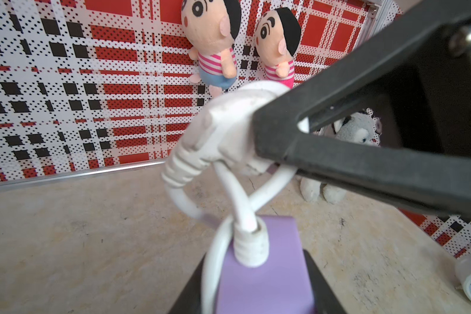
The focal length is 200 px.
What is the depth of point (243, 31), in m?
0.48
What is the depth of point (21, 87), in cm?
35.6
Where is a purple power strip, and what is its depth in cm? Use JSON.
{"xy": [265, 297], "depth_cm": 6.3}
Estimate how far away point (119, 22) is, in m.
0.37
